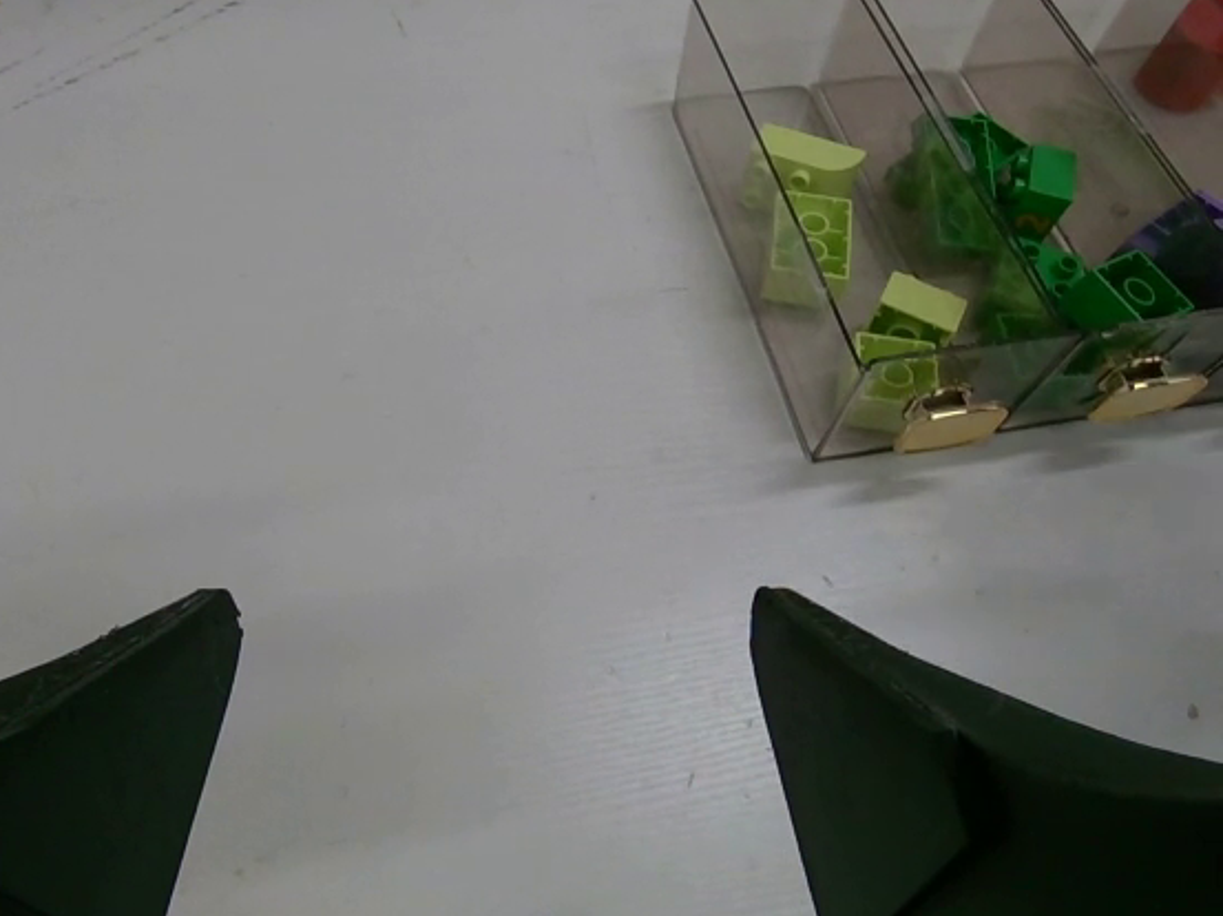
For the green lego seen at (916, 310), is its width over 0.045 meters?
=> nope
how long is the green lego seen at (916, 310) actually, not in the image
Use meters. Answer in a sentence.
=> The object referred to as the green lego seen at (916, 310) is roughly 0.03 meters long.
